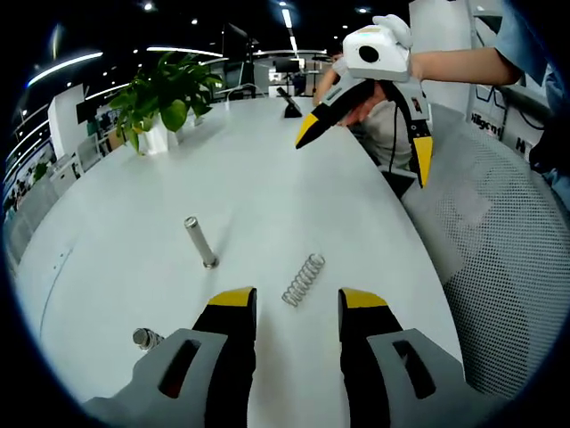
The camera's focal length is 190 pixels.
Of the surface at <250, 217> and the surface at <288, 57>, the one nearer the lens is the surface at <250, 217>.
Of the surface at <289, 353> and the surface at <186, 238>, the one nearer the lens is the surface at <289, 353>.
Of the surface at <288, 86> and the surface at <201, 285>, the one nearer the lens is the surface at <201, 285>.
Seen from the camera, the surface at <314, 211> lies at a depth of 23.5 cm.
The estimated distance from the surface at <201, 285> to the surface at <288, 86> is 529.8 cm.
